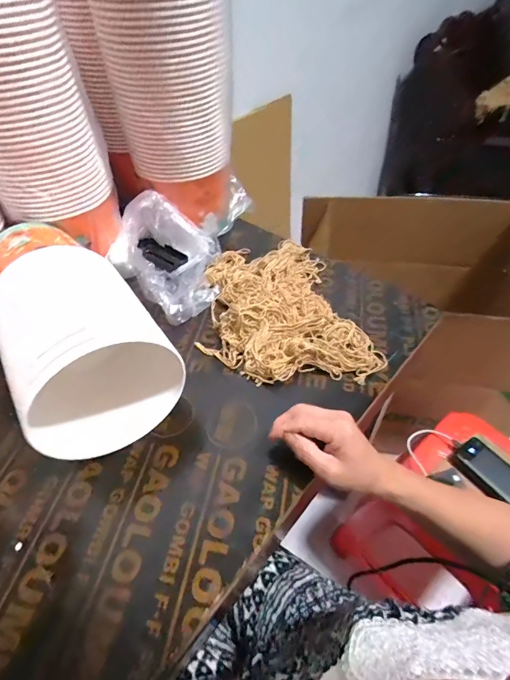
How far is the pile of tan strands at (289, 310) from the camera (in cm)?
56.5
